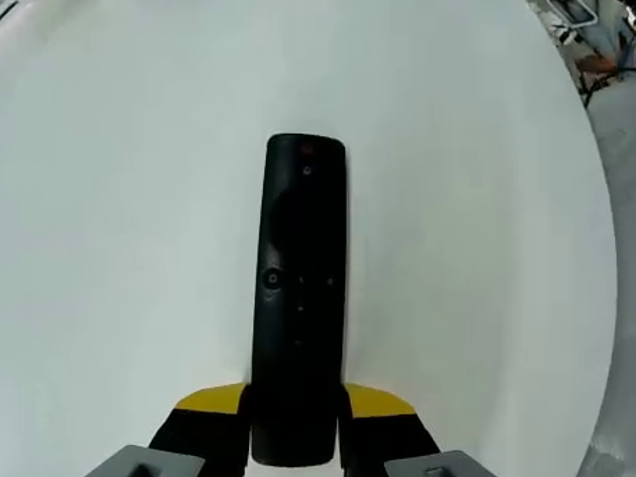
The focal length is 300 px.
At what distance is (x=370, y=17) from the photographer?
171 mm

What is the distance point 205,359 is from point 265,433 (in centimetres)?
4.5

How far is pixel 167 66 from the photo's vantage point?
148 millimetres

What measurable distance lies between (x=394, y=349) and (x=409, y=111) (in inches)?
5.14

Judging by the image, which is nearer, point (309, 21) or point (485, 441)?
point (485, 441)

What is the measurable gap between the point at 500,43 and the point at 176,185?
11.39 inches

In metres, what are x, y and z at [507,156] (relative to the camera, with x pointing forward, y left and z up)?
(0.159, -0.125, 0.053)

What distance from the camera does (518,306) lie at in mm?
141

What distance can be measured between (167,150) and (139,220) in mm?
40

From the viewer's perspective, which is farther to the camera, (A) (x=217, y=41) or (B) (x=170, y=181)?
(A) (x=217, y=41)

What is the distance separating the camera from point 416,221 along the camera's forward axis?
0.470 feet

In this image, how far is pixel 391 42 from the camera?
16.7cm

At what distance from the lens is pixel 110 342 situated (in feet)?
0.38

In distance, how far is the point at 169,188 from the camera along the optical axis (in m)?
0.13

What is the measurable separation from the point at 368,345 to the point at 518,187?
5.38 inches

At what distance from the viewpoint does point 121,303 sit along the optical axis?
0.396 ft

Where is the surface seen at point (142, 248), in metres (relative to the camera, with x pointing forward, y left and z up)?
(0.127, 0.086, -0.005)

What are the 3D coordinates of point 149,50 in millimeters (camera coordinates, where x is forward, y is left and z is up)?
(150, 115, 133)

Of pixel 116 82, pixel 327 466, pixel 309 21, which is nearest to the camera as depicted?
pixel 327 466

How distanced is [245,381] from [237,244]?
6.5 cm

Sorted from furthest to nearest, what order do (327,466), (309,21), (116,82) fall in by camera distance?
(309,21), (116,82), (327,466)

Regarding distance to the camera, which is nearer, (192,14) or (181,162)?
(181,162)

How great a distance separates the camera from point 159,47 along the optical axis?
15.1 centimetres
